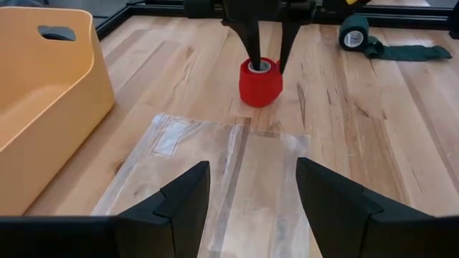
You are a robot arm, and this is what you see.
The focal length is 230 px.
Q: After a horizontal flip (left swapped with right), which half of the image would the dark green bandage seen at (358, 34) be in, right or left? Format: JSON
A: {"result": "left"}
Q: To get the red bandage roll seen at (259, 83) sliding toward the dark green bandage seen at (358, 34), which side of it do I hit, left or right, camera view? Format: JSON
A: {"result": "left"}
